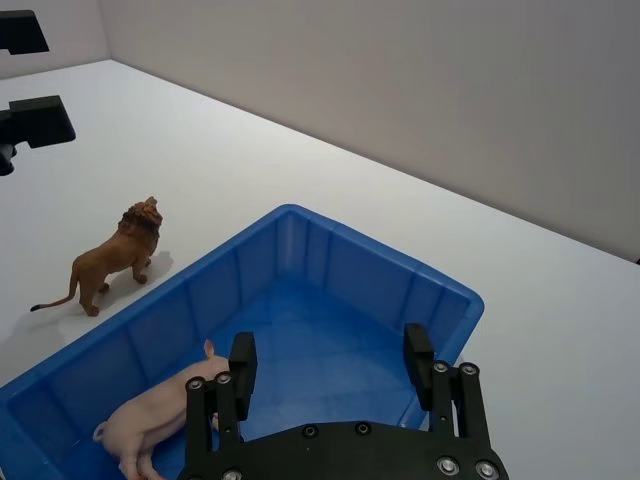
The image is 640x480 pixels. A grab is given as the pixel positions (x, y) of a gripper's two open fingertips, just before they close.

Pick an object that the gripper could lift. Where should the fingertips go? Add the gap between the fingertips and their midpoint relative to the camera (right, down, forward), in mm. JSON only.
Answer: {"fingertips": [[101, 231], [152, 266]], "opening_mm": 68, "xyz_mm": [-160, 7, 325]}

